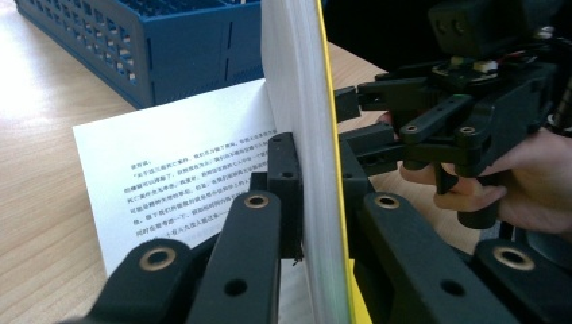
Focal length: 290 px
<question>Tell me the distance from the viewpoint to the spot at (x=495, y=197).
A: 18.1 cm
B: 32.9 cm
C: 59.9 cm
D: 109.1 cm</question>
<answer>A</answer>
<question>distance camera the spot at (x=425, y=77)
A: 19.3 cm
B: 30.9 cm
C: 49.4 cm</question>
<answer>A</answer>
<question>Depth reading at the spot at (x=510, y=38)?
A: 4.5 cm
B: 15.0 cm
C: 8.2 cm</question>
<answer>B</answer>
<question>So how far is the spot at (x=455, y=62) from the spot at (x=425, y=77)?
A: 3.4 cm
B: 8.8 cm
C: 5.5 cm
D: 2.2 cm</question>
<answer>D</answer>
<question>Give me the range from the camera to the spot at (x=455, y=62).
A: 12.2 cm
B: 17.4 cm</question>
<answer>B</answer>
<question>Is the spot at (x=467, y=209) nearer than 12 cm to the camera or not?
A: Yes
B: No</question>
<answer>B</answer>
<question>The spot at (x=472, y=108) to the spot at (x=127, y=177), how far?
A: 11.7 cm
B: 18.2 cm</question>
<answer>B</answer>
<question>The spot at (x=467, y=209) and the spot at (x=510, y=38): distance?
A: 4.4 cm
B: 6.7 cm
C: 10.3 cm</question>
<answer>C</answer>
